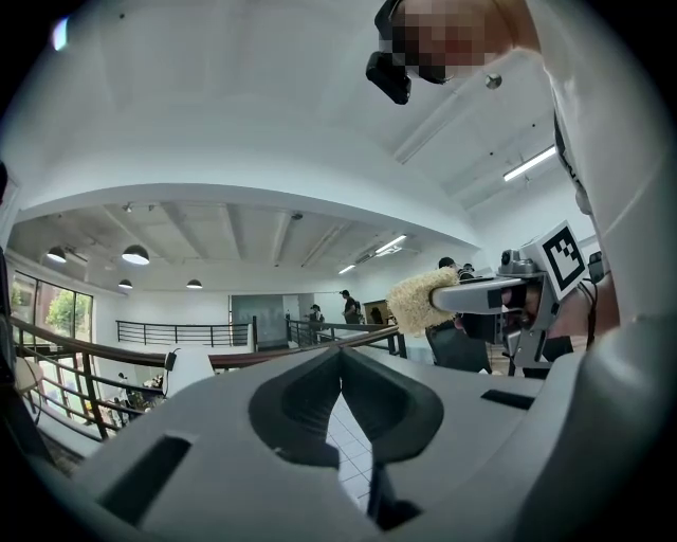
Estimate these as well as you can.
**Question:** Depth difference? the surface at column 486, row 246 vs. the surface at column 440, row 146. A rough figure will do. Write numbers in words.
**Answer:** One hundred centimetres.

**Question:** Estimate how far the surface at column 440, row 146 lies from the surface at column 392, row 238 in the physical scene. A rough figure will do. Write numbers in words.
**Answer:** Two hundred sixty-nine centimetres.

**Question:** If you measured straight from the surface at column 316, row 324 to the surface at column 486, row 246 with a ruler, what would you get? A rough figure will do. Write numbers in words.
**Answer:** Four hundred nineteen centimetres.

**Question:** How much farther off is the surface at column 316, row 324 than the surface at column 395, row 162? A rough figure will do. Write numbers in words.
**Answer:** Eighty-eight centimetres.

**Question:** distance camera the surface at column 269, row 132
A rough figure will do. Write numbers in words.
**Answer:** One hundred seventeen centimetres.

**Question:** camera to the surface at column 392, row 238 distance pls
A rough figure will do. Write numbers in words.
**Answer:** Four hundred thirty-eight centimetres.

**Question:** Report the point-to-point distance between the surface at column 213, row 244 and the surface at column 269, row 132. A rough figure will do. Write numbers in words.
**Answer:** Three hundred seventy-five centimetres.

